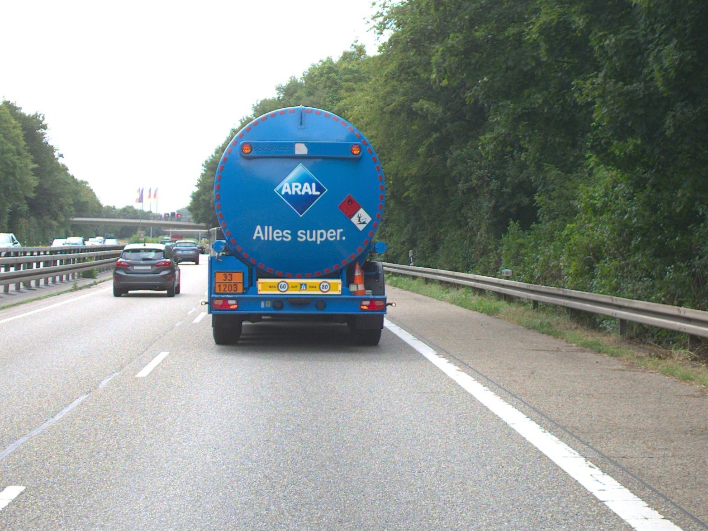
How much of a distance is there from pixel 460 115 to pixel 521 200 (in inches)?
160

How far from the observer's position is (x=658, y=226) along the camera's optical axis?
104 ft

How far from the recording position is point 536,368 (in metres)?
19.1

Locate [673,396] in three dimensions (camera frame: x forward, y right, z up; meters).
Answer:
(15.78, 3.24, -1.32)

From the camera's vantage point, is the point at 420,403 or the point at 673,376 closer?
the point at 420,403

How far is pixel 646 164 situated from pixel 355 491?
21440 mm

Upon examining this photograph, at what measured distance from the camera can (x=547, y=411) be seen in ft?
46.9

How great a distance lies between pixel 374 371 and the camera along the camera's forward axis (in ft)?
61.2

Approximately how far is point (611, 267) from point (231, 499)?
1024 inches

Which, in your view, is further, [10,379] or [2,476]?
[10,379]

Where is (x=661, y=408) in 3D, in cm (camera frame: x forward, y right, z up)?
(1457, 287, -133)

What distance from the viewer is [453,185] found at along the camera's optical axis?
6590 centimetres

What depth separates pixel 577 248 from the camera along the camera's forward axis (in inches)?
1720

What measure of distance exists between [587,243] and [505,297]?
2956 mm

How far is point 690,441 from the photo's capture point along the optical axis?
12.2 metres

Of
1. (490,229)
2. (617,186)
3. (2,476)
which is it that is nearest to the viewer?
(2,476)

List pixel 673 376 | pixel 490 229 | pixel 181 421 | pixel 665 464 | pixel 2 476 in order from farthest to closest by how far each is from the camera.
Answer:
pixel 490 229 > pixel 673 376 > pixel 181 421 > pixel 665 464 > pixel 2 476

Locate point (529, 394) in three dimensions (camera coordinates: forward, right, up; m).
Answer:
(15.93, 1.80, -1.31)

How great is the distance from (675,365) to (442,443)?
26.8ft

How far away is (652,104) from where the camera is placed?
25.2 m

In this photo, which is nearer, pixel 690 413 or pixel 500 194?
pixel 690 413

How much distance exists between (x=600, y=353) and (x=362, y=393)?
7.12m

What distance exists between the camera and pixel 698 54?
22.8m
